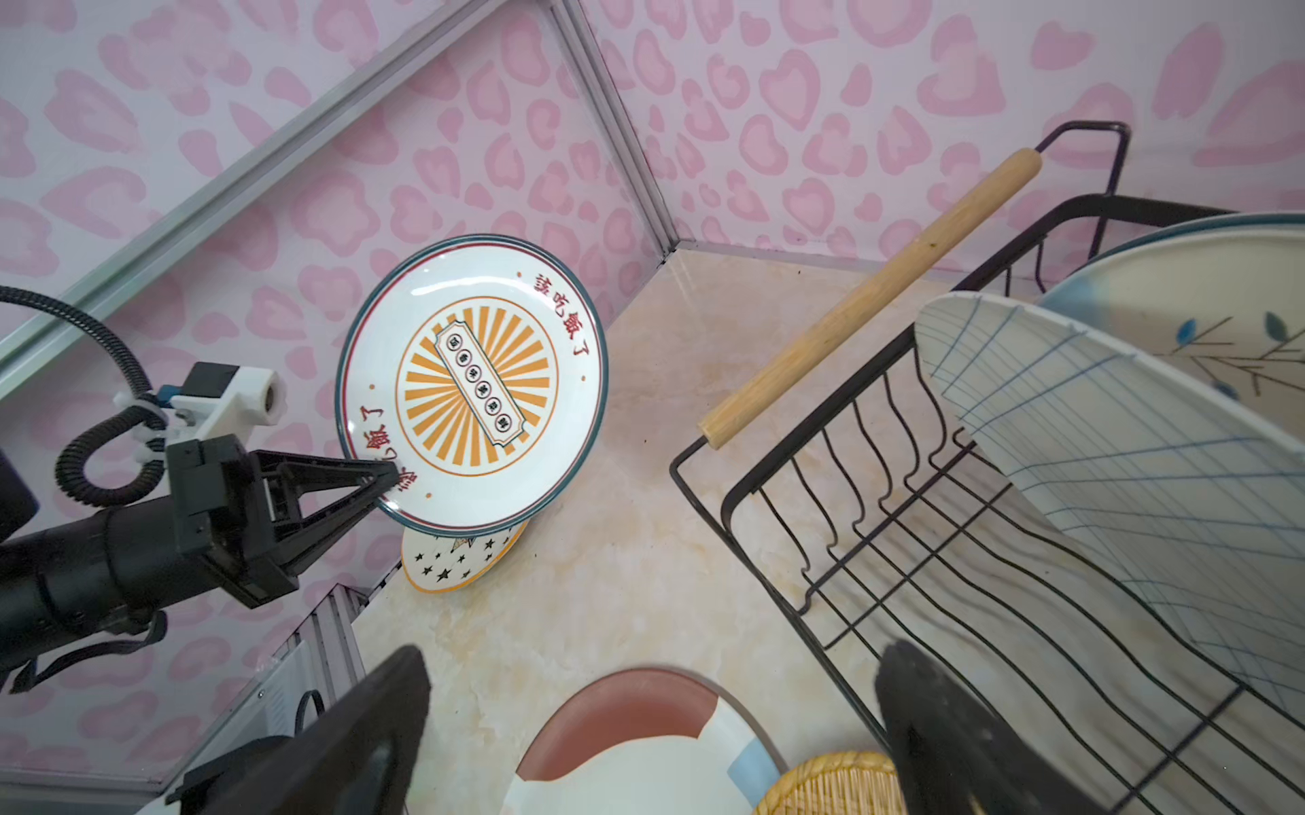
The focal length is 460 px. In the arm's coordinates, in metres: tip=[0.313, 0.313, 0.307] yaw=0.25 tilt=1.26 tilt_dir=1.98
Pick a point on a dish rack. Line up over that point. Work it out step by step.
Dish rack: pixel (953, 572)
Going straight down, the gripper lands at: (849, 797)
Error right in the picture ≈ 0.106 m
Error up in the picture ≈ 0.117 m
Picture right, in the arm's axes = (cos(yaw), sin(yaw)) = (cos(0.25), sin(0.25)) = (0.969, 0.247)
Picture up, in the arm's axes = (-sin(yaw), cos(yaw)) = (-0.247, 0.969)
Move = error right × picture right + error up × picture up = 0.106 × (0.969, 0.247) + 0.117 × (-0.247, 0.969) = (0.074, 0.140) m
New position = tip + move = (0.313, 0.313) + (0.074, 0.140) = (0.387, 0.453) m
Distance to move = √(0.074² + 0.140²) = 0.158 m
Already lined up (within 0.02 m)? 0.158 ≥ 0.02, so no
